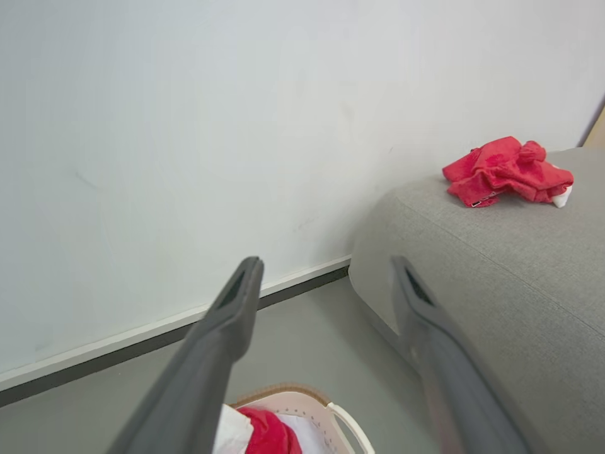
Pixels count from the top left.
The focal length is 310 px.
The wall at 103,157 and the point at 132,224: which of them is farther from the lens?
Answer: point at 132,224
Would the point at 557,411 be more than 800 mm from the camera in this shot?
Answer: no
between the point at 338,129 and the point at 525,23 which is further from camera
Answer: point at 525,23
